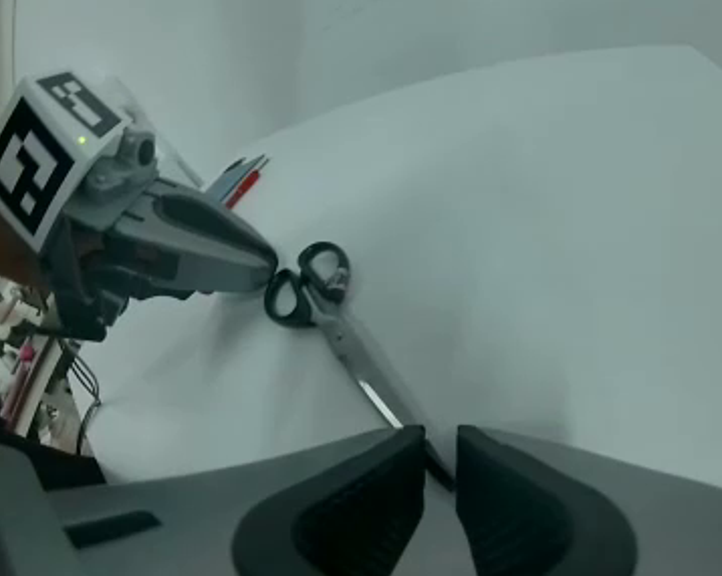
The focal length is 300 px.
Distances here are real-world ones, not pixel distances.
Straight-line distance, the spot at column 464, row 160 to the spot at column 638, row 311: 0.177 m.
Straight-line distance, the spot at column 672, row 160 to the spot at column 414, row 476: 0.236 m.
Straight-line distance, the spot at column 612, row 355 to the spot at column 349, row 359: 0.125 m.
